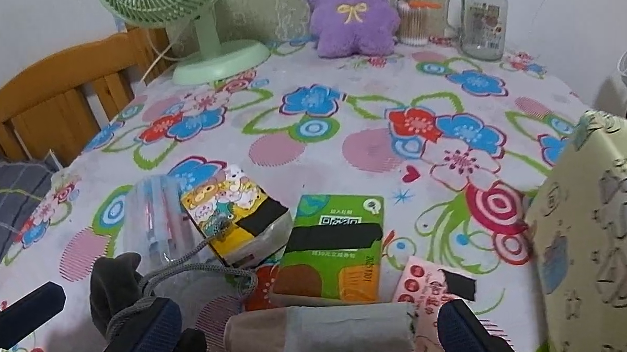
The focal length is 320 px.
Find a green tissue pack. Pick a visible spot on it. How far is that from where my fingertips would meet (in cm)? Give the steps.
Where the fingertips would meet: at (311, 300), depth ≈ 12.9 cm
Green tissue pack: at (335, 256), depth ≈ 16.6 cm
Forward = object depth − fingertip depth = 16.6 − 12.9 = 3.7 cm
Right of the fingertips ≈ 1.3 cm
Down from the fingertips ≈ -1.3 cm
Distance = √(forward² + right² + down²) = √(3.7² + 1.3² + (-1.3)²) = 4.1 cm
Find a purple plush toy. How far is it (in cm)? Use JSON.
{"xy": [351, 3], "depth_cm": 40.2}
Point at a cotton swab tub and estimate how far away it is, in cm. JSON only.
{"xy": [414, 24], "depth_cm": 45.2}
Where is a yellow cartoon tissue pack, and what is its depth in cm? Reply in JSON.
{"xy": [239, 220], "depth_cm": 19.5}
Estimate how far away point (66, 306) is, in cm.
18.8
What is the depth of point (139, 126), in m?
0.383
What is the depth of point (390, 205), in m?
0.221
